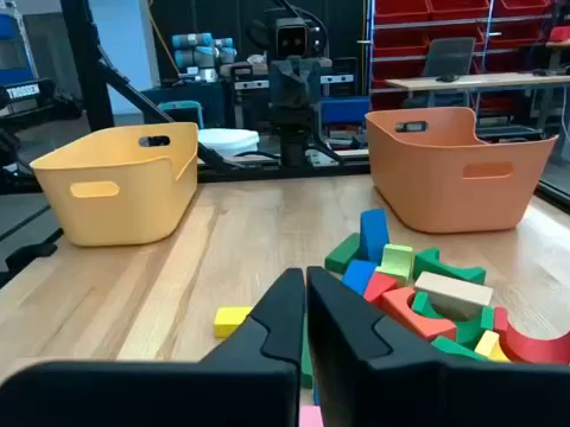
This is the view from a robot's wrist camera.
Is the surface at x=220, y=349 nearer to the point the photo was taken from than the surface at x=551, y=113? yes
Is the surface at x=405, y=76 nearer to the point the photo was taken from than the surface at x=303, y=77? no
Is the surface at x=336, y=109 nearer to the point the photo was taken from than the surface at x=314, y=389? no
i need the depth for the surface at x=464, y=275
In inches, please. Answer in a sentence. The surface at x=464, y=275 is at a depth of 14.3in.
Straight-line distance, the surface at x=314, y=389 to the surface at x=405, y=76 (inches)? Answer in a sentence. distance from the surface at x=314, y=389 to the surface at x=405, y=76 is roughly 168.5in
